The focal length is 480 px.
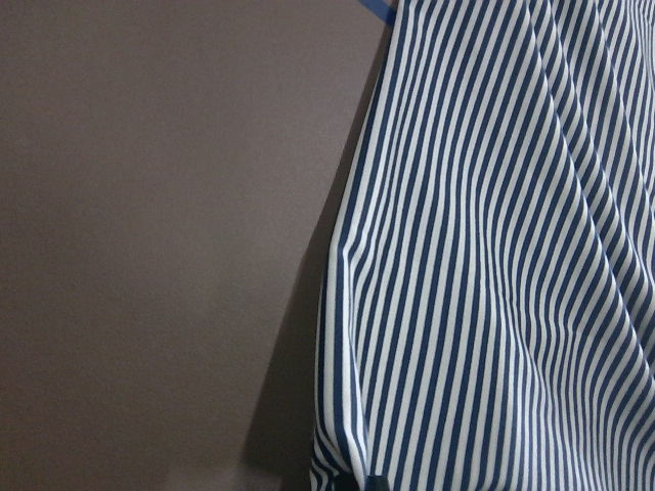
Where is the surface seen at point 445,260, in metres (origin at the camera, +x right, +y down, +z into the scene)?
(0.050, 0.005, 0.201)

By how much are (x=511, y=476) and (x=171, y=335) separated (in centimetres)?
14.3

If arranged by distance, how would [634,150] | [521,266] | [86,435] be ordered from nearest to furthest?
1. [86,435]
2. [521,266]
3. [634,150]

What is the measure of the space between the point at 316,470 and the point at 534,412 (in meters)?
0.101

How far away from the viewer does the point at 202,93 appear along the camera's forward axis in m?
0.177

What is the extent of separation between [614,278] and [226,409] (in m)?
0.193

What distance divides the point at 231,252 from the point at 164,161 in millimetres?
39

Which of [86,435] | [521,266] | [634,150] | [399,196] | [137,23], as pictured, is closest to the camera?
[86,435]

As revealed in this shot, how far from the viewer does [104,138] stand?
0.522 ft

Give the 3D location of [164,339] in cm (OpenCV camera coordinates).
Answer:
(-5.4, 3.0, 15.8)

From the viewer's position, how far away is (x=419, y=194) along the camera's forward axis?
0.673 feet

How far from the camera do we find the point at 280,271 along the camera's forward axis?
180 millimetres

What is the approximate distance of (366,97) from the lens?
210mm

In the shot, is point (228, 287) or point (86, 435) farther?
point (228, 287)

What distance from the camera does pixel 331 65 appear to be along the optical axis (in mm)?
204

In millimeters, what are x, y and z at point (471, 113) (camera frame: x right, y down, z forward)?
(69, -65, 228)

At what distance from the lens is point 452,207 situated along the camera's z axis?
0.692ft

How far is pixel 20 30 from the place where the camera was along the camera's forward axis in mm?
152

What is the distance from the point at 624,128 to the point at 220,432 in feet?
0.844

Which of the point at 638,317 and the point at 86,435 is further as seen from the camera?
the point at 638,317

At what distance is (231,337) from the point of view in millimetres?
168

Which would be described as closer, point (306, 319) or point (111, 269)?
point (111, 269)

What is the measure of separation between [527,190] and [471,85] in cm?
5.8
